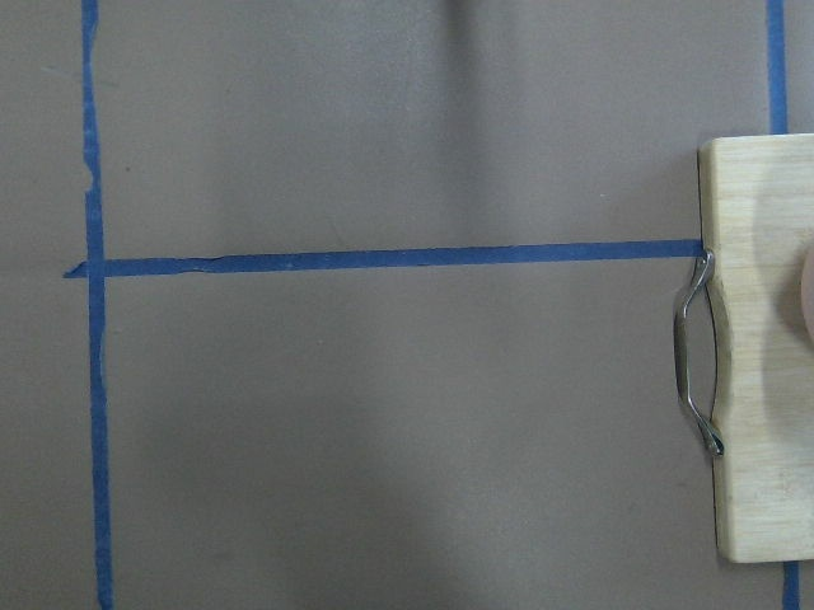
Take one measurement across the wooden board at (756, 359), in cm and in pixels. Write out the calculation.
Physical size ≈ 23.7 cm
Edge pixels: (756, 137), (756, 561)
Apparent size = 561 − 137 = 424 px
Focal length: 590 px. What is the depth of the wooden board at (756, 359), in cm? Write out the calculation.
Distance from the camera = focal length × physical size ÷ apparent size = 590 × 23.7 ÷ 424 = 33.0 cm
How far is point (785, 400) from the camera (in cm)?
32.8
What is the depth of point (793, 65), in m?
0.343
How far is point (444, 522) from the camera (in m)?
0.345
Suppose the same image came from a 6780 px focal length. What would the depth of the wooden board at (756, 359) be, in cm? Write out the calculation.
Distance from the camera = focal length × physical size ÷ apparent size = 6780 × 23.7 ÷ 424 = 379.0 cm
